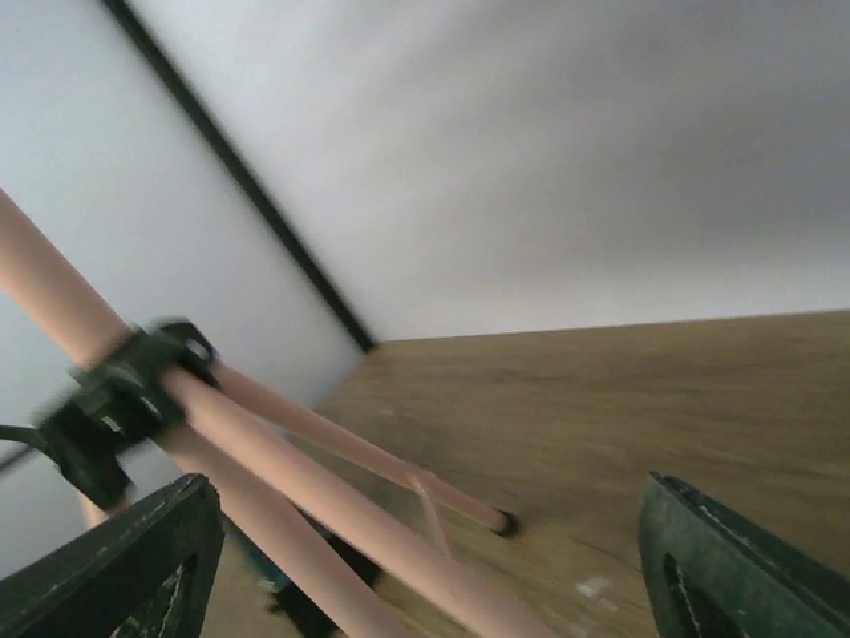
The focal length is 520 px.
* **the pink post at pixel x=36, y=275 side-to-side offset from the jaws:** 12 centimetres left
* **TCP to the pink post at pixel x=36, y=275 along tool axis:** 7 centimetres
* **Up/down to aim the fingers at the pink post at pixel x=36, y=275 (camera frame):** up
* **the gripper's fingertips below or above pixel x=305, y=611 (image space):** above
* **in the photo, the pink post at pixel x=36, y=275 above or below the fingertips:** above
